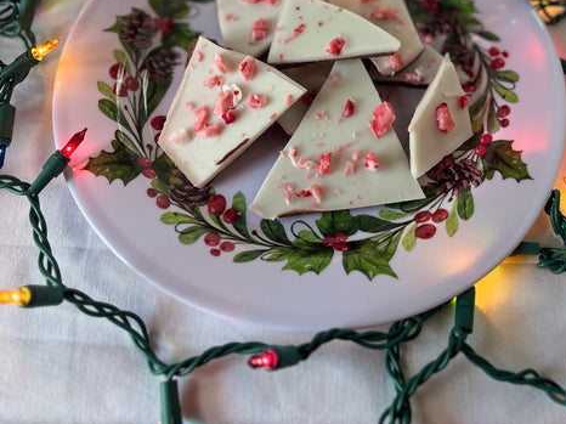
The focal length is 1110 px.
Tell me the width of the white chocolate bark piece seen at (x=339, y=153) in the real world. Use a full sentence. To grasp the white chocolate bark piece seen at (x=339, y=153), the gripper must open about 7.9 centimeters.
Based on this photo, what's the distance between the white chocolate bark piece seen at (x=339, y=153) and the round plate seen at (x=334, y=242)? Use a full sentence. The actual distance between the white chocolate bark piece seen at (x=339, y=153) and the round plate seen at (x=334, y=242) is close to 4.4 centimeters.
Please report the distance between the lens and the white chocolate bark piece seen at (x=339, y=153). Use a full sentence. The depth at the white chocolate bark piece seen at (x=339, y=153) is 55.0 centimeters.
